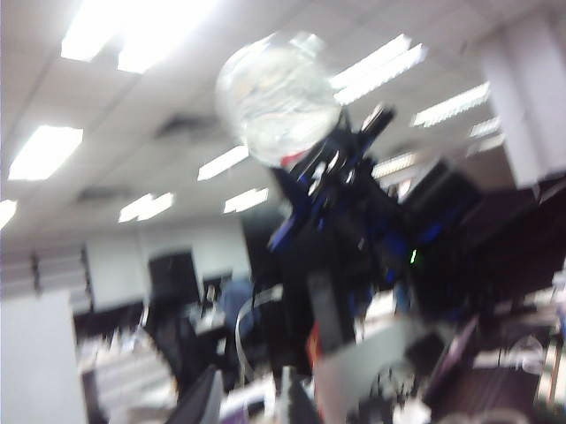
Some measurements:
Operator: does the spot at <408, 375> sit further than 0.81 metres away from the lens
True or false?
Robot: True.
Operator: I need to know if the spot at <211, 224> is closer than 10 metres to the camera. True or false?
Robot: True.
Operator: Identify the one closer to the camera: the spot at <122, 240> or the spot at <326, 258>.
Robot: spot at <326, 258>
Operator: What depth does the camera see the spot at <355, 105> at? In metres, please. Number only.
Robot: 4.33
